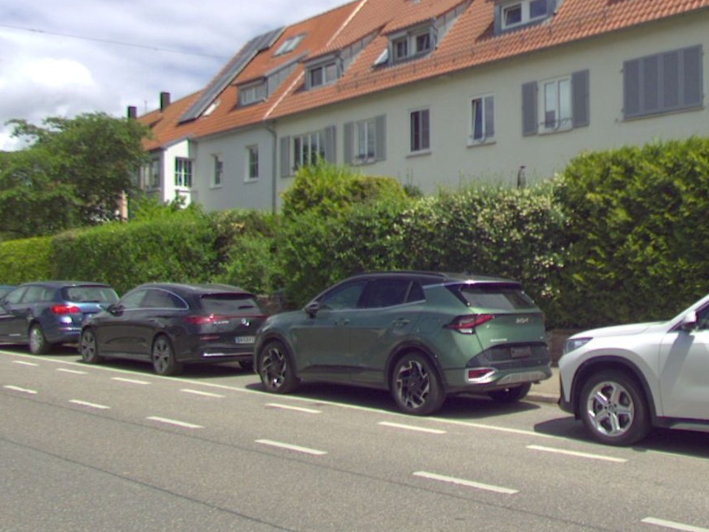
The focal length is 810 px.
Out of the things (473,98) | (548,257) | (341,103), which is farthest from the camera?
(341,103)

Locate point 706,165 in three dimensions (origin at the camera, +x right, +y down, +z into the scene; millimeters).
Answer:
(4745, -1320, 10492)

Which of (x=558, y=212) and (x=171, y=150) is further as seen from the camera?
(x=171, y=150)

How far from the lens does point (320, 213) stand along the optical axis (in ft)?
55.3

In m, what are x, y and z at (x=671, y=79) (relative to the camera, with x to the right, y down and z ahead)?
(7.95, -4.56, 19.55)

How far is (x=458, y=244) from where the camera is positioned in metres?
13.5

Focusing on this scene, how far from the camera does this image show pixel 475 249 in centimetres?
1309

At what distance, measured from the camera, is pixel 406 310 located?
9.44m

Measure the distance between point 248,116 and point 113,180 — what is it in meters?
5.92

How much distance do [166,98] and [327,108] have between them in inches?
1179

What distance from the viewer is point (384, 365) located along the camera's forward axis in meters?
9.61

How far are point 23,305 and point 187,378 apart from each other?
6849 millimetres

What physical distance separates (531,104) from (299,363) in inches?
578

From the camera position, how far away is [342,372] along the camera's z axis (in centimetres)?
1021

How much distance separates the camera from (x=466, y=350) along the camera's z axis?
8.81 meters

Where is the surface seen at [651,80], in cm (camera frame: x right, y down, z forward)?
(759, -461, 2000)

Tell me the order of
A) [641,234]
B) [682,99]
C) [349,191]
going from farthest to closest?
1. [682,99]
2. [349,191]
3. [641,234]

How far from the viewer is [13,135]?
1502 inches

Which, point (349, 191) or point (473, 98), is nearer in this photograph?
point (349, 191)

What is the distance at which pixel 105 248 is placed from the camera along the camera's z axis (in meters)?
24.7

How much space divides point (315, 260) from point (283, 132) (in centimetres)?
1730

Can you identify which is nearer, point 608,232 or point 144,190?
point 608,232

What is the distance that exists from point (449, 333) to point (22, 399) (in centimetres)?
548
